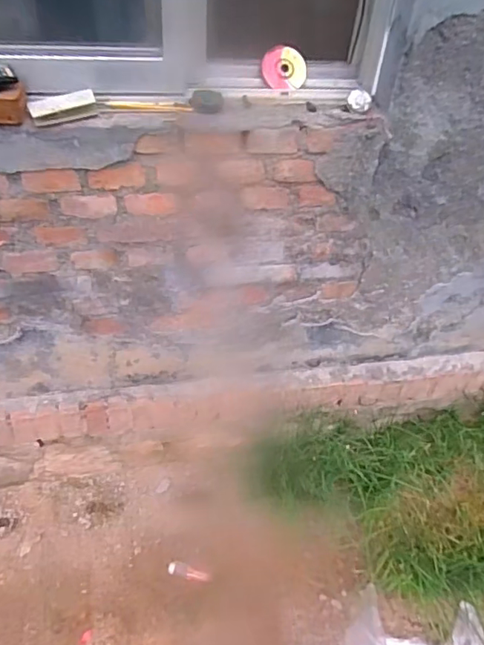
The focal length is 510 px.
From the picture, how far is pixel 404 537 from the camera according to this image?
4.365 ft

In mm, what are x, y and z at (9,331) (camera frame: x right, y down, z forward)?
(-542, 22, 1186)

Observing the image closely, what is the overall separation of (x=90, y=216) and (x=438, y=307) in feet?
3.128

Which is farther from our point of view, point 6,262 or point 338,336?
point 338,336

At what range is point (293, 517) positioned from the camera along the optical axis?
4.684ft

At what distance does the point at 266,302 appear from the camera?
131.4 cm

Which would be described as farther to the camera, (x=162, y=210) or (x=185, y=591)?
(x=185, y=591)

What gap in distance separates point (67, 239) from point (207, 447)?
2.493ft

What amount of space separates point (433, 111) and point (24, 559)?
1.445 metres

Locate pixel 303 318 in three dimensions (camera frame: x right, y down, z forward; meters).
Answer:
(0.166, -0.011, 1.365)

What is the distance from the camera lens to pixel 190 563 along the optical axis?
1.321 meters

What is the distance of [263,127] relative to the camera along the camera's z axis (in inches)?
40.08

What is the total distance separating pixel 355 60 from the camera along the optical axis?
107.9cm

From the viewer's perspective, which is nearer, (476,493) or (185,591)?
(185,591)

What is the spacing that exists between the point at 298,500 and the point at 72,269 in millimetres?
900

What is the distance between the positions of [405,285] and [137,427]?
817mm

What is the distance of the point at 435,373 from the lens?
60.96 inches

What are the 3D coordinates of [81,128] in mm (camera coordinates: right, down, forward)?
(-293, -354, 929)

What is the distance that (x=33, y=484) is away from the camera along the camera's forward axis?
4.814 feet

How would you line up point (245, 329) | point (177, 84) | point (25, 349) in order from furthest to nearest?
point (245, 329) > point (25, 349) > point (177, 84)

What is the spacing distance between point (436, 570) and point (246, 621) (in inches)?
19.24

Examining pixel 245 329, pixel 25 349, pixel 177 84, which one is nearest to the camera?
pixel 177 84

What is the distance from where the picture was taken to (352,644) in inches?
45.92
